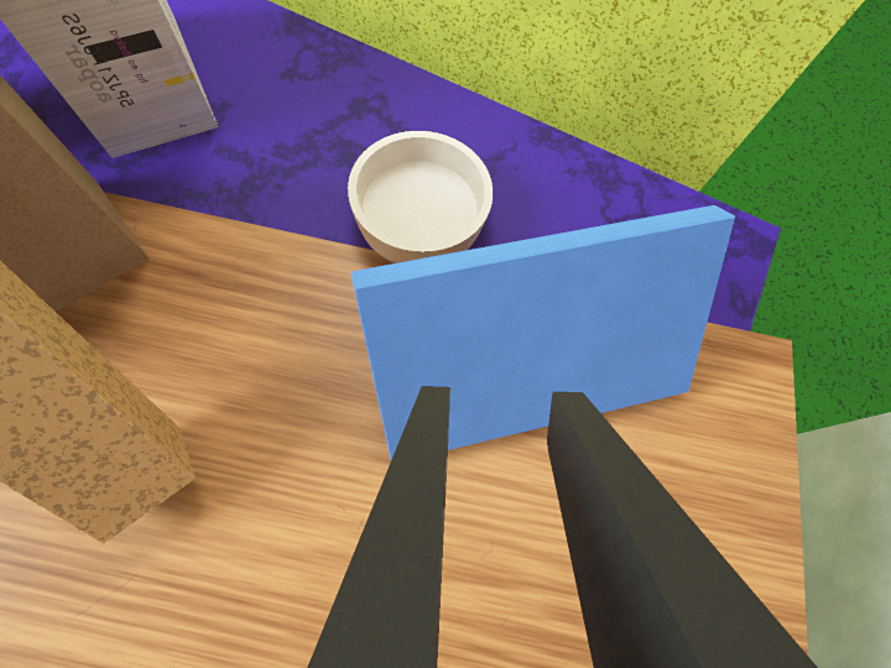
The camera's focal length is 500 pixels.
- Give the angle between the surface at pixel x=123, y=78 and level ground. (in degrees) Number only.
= 90
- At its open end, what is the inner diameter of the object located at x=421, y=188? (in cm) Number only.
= 7.0
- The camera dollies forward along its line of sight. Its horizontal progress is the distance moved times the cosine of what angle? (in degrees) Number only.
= 69
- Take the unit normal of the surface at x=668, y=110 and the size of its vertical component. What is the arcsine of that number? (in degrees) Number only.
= 0
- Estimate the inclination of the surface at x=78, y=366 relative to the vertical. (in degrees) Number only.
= 0
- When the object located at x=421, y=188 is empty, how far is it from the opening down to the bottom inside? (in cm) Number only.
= 1.8
